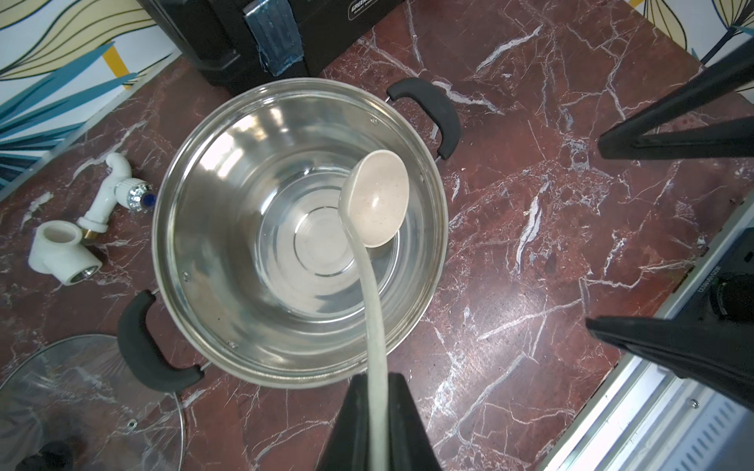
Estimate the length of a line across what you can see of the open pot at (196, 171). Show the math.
Real size ≈ 25.6 cm
Edges: (299, 78), (299, 388)
Size in pixels = 388 - 78 = 310 px
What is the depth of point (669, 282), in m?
0.345
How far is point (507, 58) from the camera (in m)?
0.394
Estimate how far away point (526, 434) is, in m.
0.316
